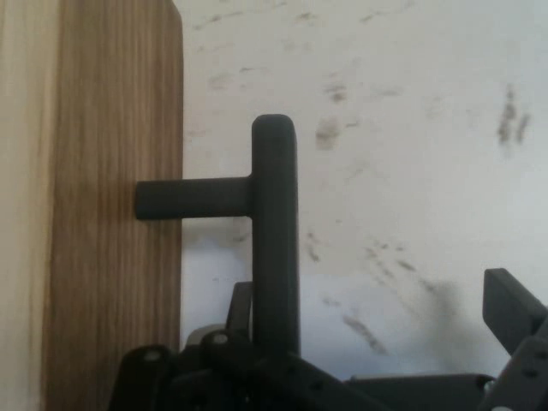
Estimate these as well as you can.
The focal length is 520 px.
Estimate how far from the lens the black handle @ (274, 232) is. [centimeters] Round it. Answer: 16
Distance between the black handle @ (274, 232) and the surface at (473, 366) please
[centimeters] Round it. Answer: 12
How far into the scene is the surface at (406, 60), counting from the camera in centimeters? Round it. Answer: 24
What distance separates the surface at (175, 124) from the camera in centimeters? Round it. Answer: 24
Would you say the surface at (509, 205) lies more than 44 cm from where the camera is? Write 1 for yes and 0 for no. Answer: 0
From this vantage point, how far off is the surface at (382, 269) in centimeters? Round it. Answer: 23
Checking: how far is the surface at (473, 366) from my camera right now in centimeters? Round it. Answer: 22
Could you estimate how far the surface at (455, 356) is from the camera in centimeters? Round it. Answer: 22
